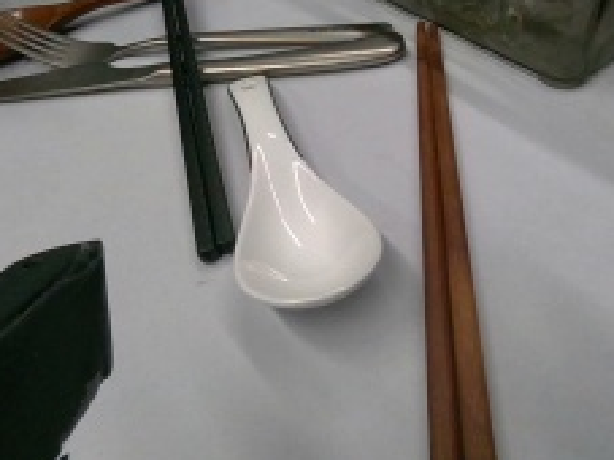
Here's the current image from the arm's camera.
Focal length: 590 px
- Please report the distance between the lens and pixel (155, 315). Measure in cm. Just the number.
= 18.0
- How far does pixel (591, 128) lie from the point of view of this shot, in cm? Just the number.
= 20.5
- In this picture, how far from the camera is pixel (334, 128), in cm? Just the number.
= 22.5
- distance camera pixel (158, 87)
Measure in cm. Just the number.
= 25.9
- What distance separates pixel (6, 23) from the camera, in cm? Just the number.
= 28.5
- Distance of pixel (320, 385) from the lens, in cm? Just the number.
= 15.8
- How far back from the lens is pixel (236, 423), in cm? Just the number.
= 15.4
